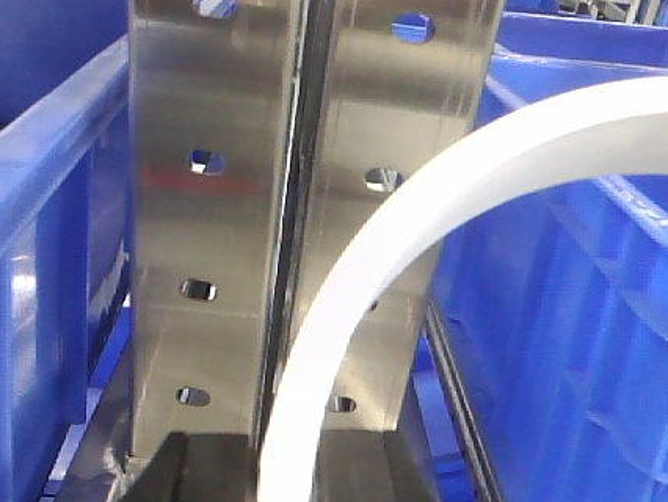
**Estimate the real-world distance between the surface at (171, 386) and the steel post near (210, 204). [millimetres] Just the number.**
80

**How far does the surface at (57, 361) lie from the point of view of this shot in millimetres? Just the number.**
305

**What's the depth to the surface at (8, 98) in millimetres? Just the number.**
617

**Find the distance between the white pipe near (414, 217) and the camera. [millimetres] Just the number.**
113

**Depth-wise, how much farther is the surface at (468, 281) than the steel post near (210, 204) in millimetres? Just the number.**
268

**Find the distance between the surface at (190, 27) and the camera. [millimetres] Just the number.**
223

**Estimate the depth separation of the surface at (171, 386) relative to the surface at (177, 116). [millimetres] Just the number.**
53

